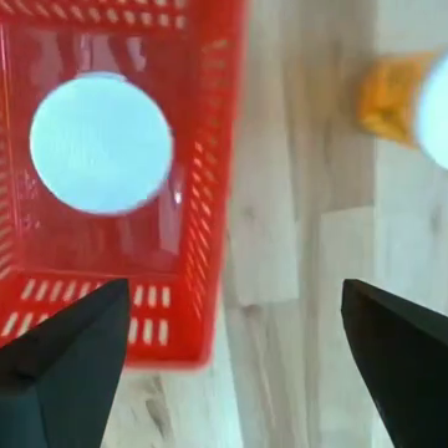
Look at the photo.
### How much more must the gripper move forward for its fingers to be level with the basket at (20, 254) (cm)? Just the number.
9.4

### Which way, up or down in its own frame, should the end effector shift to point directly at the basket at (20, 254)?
down

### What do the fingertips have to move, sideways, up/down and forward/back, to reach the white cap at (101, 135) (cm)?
left: 4.3; up: 3.8; forward: 3.1

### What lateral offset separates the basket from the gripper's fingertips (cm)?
left: 10.6

